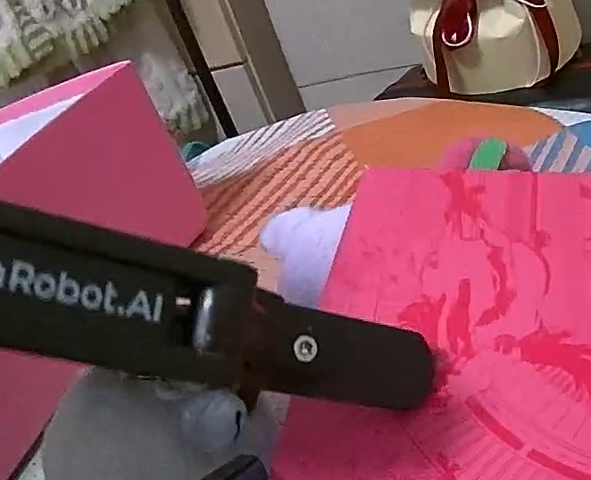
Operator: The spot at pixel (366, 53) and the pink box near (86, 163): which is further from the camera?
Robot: spot at pixel (366, 53)
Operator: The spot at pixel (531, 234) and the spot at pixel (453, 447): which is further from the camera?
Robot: spot at pixel (531, 234)
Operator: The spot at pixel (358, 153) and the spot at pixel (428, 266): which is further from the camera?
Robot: spot at pixel (358, 153)
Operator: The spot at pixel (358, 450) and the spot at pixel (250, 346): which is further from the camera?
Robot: spot at pixel (358, 450)
